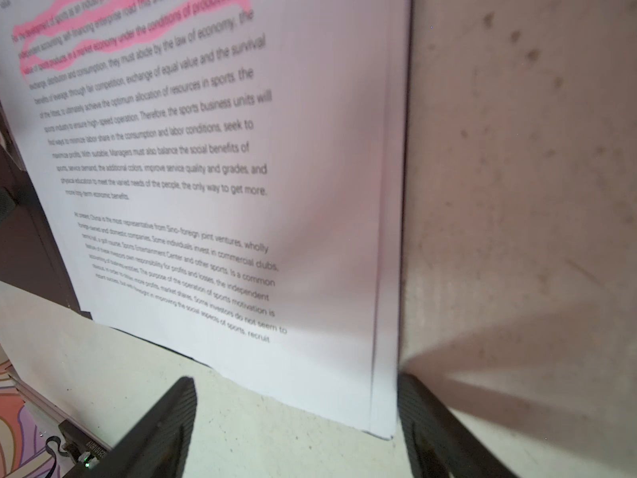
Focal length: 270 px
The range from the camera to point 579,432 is 0.085 meters.
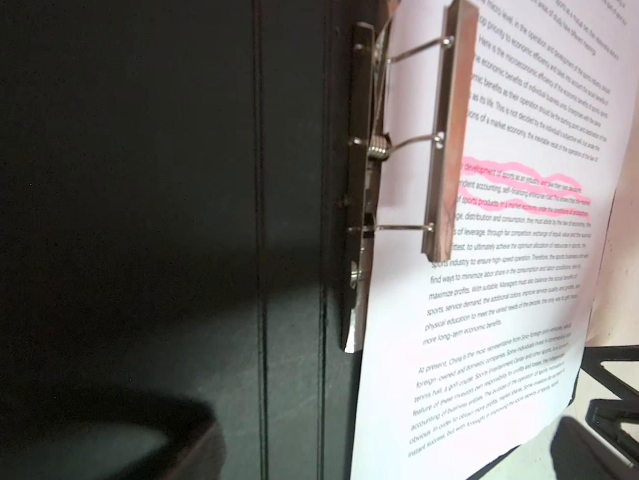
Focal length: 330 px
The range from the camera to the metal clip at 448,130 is 0.095 meters.
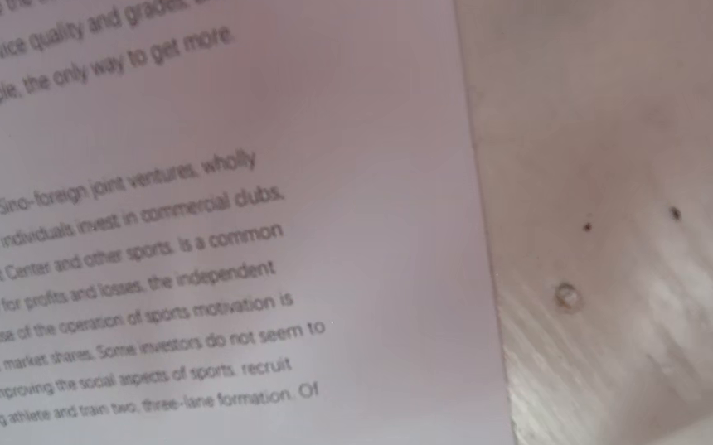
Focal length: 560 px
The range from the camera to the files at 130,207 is 0.113 meters.
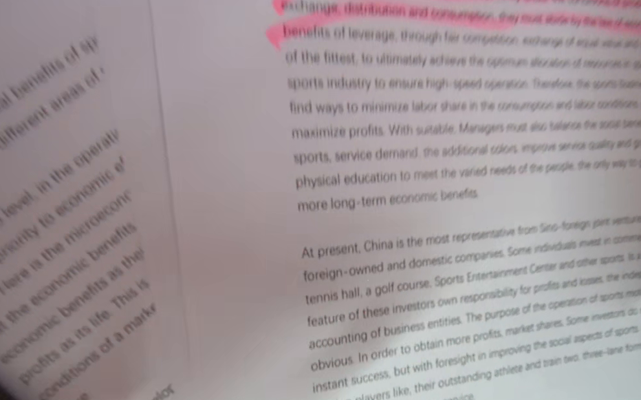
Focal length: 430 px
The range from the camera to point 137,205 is 0.118 meters.
